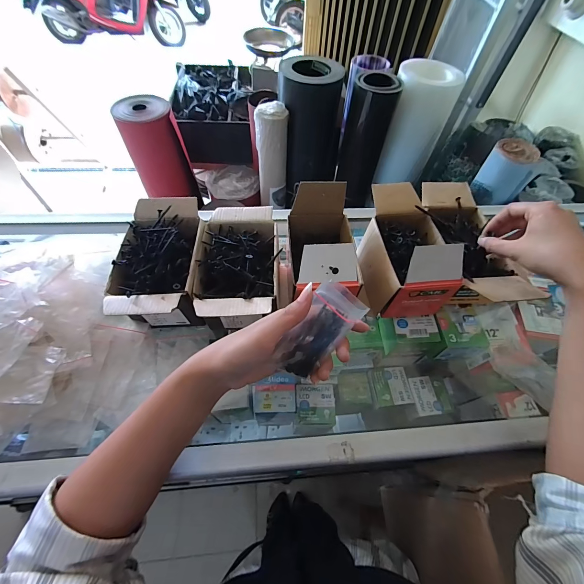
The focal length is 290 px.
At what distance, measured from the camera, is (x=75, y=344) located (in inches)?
13.33

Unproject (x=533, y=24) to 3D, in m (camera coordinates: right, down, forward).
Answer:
(0.978, -1.085, 1.155)

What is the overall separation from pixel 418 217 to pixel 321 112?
0.908m

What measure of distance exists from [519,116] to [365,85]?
33.06 inches

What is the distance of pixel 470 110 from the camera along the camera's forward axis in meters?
1.396

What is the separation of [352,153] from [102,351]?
3.745 ft

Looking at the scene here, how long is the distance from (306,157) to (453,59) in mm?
973

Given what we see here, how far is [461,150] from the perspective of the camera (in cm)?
105.7

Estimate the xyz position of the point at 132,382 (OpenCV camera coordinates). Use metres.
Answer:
(-0.183, 0.103, 0.339)

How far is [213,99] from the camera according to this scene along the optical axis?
1.404 m

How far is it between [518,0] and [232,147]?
1.301 metres

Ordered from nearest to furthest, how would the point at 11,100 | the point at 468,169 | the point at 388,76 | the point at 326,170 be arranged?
1. the point at 468,169
2. the point at 388,76
3. the point at 326,170
4. the point at 11,100

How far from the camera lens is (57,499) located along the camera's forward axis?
9.55 inches

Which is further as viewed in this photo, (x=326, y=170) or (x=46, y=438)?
(x=326, y=170)

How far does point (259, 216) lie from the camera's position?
0.385 m

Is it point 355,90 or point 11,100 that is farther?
point 11,100

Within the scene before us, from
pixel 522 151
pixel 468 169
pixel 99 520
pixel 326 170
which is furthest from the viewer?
pixel 326 170

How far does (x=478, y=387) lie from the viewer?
0.529 meters

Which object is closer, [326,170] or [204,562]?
[204,562]

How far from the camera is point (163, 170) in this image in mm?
1266

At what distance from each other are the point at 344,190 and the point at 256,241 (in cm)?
13.1

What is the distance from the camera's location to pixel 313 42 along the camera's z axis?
5.812 ft

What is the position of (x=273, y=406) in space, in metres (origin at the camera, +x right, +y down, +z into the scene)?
(-0.027, 0.173, 0.444)
